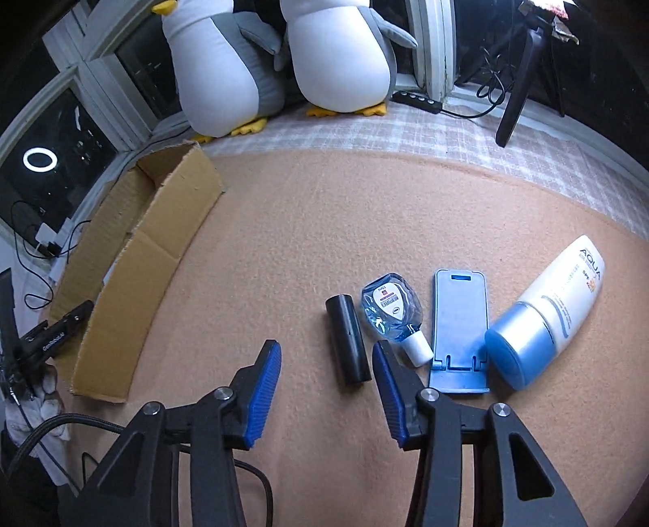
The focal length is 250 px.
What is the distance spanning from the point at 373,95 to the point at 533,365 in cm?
29.6

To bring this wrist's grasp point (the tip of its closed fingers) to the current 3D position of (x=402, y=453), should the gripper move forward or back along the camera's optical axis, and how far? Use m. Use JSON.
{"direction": "back", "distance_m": 0.019}

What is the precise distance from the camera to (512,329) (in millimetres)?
101

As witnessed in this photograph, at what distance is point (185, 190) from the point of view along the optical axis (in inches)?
7.38

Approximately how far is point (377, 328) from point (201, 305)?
0.14 m

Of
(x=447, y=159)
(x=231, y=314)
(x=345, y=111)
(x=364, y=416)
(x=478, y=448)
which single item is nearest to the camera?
(x=478, y=448)

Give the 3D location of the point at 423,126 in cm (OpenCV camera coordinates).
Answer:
(10.9, -17.4, 22.6)

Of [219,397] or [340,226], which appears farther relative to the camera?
[340,226]

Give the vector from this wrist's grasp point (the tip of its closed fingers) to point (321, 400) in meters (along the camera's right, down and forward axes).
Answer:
(-0.004, 0.033, 0.005)

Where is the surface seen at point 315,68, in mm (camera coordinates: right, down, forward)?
(-12, -237, 202)

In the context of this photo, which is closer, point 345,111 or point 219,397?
point 219,397

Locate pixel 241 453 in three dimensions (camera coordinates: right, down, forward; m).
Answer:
(-0.054, 0.111, 0.127)

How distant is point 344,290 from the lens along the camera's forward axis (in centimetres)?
16.2

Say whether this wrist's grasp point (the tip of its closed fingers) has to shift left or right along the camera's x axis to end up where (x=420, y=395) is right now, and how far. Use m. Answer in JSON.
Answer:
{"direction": "right", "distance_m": 0.030}

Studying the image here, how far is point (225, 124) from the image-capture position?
11.12 inches

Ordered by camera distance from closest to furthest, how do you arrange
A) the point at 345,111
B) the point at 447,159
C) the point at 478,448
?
the point at 478,448 < the point at 447,159 < the point at 345,111

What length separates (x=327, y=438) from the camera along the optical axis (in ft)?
0.41

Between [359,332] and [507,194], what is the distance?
0.574 feet

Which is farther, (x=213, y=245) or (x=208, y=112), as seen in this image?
(x=208, y=112)

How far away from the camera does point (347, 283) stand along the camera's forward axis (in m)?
0.16

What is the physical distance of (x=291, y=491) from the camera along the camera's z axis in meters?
0.11

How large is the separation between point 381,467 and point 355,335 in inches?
3.14

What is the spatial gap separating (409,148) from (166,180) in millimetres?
226

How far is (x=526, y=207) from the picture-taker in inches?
6.13

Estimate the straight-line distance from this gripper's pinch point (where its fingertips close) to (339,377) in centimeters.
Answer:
2.2

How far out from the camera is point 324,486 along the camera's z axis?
0.360 ft

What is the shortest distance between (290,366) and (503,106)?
410mm
